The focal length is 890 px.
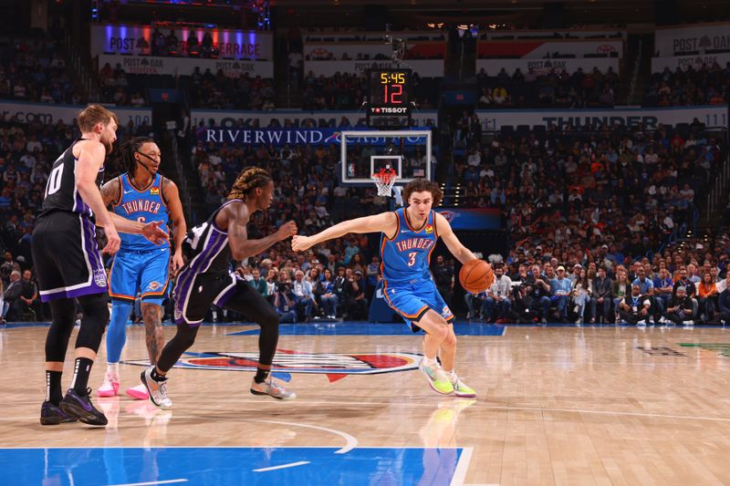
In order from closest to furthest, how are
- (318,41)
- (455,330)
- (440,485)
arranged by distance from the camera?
(440,485)
(455,330)
(318,41)

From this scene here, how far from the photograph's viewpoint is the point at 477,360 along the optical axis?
10953 mm

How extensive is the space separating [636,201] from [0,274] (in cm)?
1667

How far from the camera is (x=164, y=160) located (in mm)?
28812

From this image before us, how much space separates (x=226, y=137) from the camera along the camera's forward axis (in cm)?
2750

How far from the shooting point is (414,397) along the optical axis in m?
7.68

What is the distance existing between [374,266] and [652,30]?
18.6m

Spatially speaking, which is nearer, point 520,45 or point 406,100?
point 406,100

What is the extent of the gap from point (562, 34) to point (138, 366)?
26.1m

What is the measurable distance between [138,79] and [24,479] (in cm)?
2747

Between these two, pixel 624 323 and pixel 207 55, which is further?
pixel 207 55

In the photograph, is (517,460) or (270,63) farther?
(270,63)

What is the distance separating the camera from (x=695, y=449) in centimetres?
534

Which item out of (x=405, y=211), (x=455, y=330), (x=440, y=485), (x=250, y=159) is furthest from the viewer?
(x=250, y=159)

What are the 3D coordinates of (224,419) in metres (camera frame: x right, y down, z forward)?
(-1.01, 1.27, 6.44)

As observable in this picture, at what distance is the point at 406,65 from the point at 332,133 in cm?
450

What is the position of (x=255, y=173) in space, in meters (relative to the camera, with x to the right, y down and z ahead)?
(-0.83, -0.53, 6.81)

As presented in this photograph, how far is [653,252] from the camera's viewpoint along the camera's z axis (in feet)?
76.6

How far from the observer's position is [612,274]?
19.4 meters

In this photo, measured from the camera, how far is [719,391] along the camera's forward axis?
26.3 feet

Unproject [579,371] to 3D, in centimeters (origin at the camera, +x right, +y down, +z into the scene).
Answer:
(232, 139, 963)

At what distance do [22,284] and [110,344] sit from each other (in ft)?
41.5

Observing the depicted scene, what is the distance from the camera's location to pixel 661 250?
2311 cm
